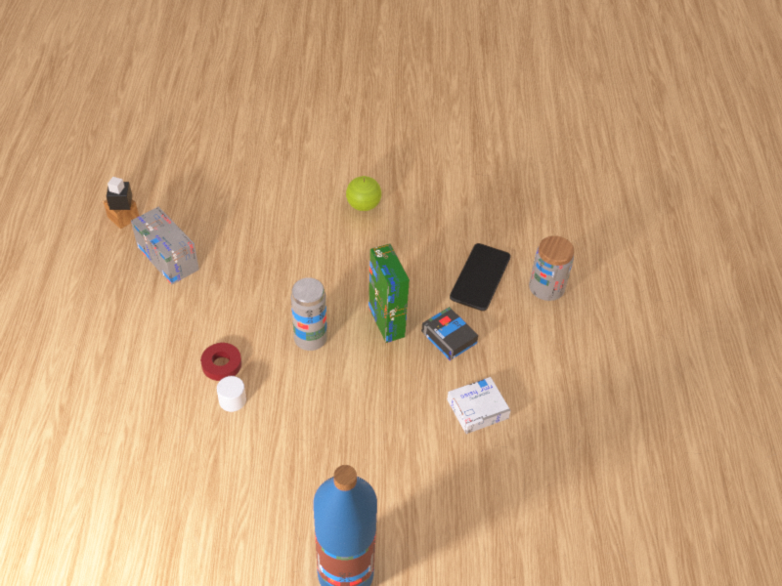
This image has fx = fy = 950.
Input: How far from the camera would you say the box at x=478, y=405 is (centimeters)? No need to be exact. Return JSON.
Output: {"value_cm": 164}
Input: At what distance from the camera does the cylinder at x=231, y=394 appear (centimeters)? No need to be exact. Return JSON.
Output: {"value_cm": 162}
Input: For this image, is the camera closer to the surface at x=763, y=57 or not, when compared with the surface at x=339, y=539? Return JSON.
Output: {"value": false}
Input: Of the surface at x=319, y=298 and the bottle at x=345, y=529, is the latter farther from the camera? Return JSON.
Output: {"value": false}
